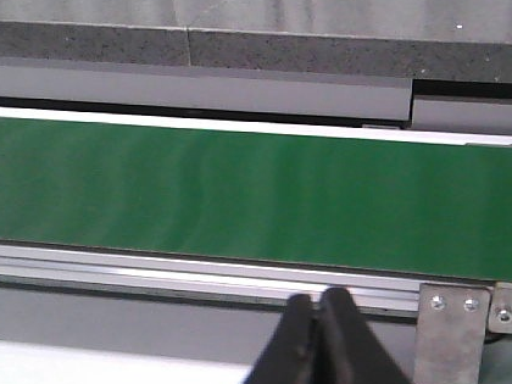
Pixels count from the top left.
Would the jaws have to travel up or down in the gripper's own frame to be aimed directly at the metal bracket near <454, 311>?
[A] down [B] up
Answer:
[A] down
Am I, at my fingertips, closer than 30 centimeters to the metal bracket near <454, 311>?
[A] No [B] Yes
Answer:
[B] Yes
